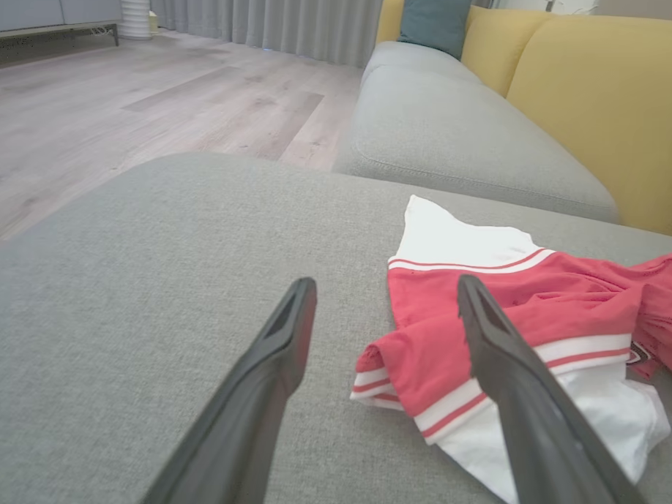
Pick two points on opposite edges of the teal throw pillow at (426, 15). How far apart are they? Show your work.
Physical size ≈ 42.1 cm
Edge pixels: (404, 11), (465, 23)
Size in the image = √((465 - 404)² + (23 - 11)²) = 62 px
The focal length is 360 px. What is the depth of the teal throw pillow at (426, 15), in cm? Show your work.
Depth = focal length × physical size / size in the image = 360 × 42.1 / 62 = 244.5 cm
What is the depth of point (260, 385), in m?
0.070
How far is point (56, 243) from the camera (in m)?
0.269
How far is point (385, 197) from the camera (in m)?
0.410
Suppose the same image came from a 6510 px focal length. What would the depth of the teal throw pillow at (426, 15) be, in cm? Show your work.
Depth = focal length × physical size / size in the image = 6510 × 42.1 / 62 = 4420.5 cm
